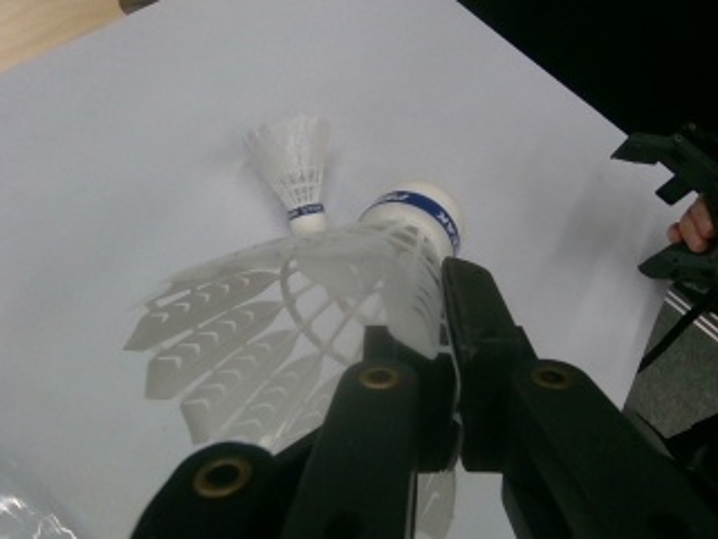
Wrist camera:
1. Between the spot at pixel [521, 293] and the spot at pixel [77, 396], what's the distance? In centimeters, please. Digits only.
31.2
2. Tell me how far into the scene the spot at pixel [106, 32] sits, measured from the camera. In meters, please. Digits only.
0.375
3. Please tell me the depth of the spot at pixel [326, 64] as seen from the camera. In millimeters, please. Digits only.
425
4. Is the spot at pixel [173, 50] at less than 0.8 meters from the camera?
Yes
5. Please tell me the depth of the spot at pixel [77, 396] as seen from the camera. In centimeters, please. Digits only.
27.7
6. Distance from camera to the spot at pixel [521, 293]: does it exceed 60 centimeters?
No
